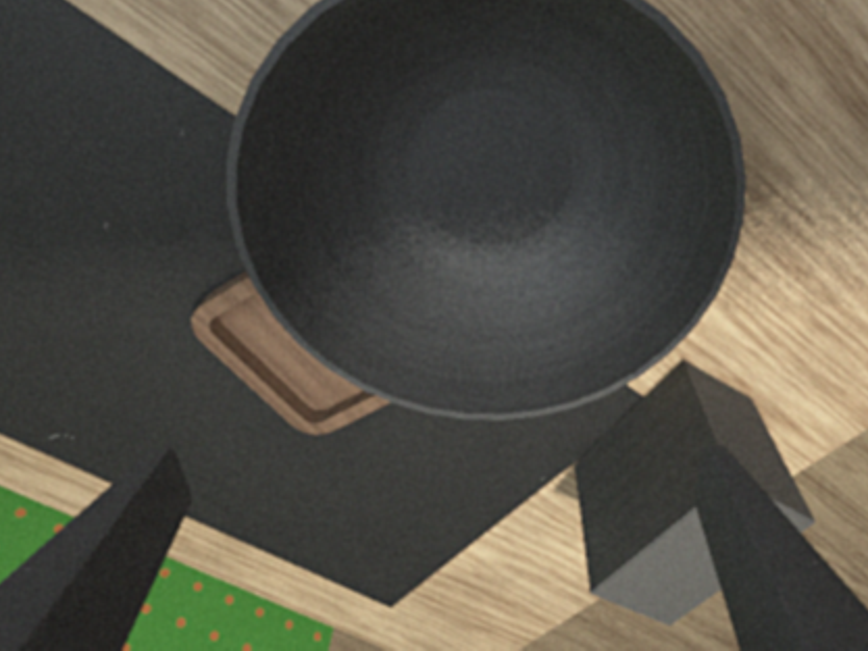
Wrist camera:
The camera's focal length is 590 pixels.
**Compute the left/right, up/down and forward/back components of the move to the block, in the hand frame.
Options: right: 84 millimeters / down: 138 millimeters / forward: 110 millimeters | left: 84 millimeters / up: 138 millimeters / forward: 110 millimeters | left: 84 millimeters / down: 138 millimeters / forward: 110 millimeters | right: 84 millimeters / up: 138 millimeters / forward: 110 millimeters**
right: 84 millimeters / down: 138 millimeters / forward: 110 millimeters

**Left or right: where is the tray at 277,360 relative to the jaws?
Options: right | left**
left

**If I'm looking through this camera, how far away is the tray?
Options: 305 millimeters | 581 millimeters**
305 millimeters

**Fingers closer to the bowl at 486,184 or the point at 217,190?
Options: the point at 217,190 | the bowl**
the bowl

